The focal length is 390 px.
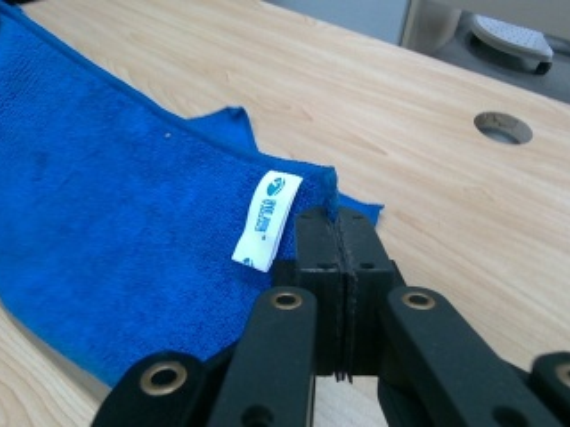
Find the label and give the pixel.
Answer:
(266, 219)

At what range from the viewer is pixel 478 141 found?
1.051ft

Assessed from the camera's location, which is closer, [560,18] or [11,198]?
[11,198]

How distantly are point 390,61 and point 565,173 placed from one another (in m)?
0.207

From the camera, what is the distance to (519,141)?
323 millimetres

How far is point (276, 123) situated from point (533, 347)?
0.783 feet

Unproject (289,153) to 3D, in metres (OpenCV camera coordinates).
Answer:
(0.004, -0.046, 0.301)

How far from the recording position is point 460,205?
10.54 inches

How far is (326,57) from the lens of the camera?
0.414 m

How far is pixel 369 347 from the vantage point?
8.0 cm

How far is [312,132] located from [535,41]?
1758mm

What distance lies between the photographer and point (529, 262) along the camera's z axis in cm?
23.6

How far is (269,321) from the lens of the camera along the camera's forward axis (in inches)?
2.54

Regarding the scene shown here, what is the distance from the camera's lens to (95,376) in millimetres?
182

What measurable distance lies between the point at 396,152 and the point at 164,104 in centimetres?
20.4

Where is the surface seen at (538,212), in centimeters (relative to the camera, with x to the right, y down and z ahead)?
(17.8, -0.1, 26.5)

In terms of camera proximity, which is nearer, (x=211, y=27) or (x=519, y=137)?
(x=519, y=137)

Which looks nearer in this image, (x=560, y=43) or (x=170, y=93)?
(x=170, y=93)
